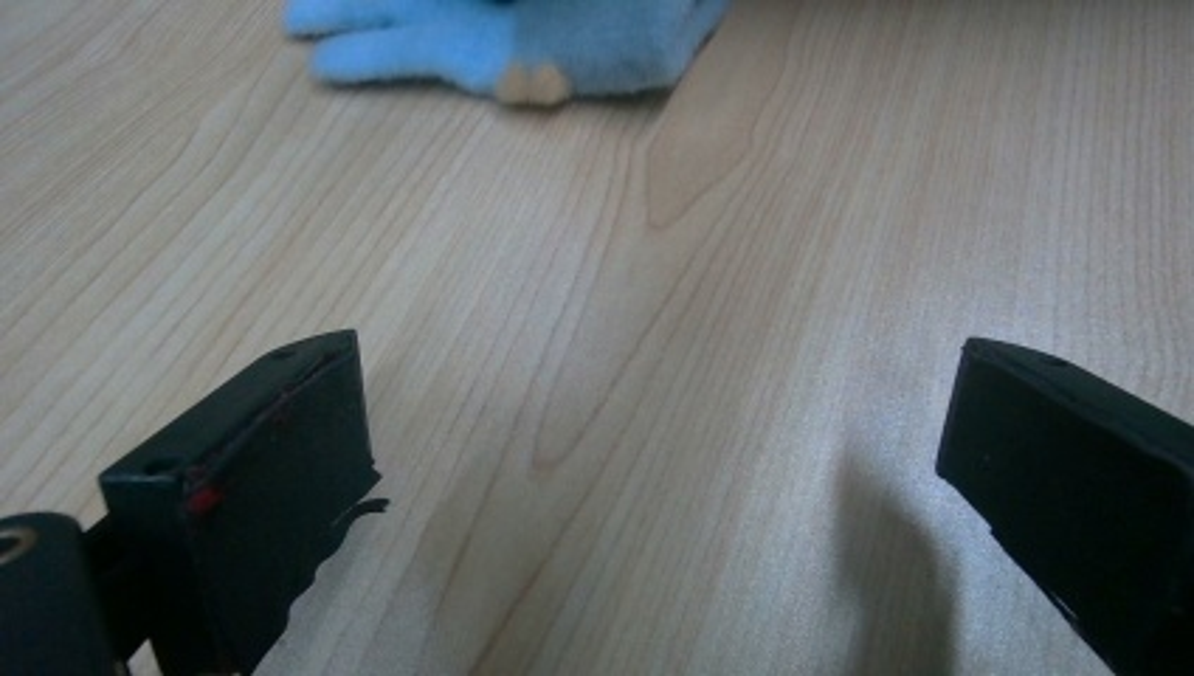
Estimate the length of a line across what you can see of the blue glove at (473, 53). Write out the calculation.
Real size ~ 10.3 cm
Edge pixels: (313, 53), (696, 53)
Apparent size = 696 - 313 = 383 px
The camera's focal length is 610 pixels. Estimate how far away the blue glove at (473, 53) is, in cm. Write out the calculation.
Depth = focal length * real size / apparent size = 610 * 10.3 / 383 = 16.4 cm
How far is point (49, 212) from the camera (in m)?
0.153
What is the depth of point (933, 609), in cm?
9.4
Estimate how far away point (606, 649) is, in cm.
9.5
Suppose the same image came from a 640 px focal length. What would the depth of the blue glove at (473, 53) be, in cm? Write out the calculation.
Depth = focal length * real size / apparent size = 640 * 10.3 / 383 = 17.2 cm
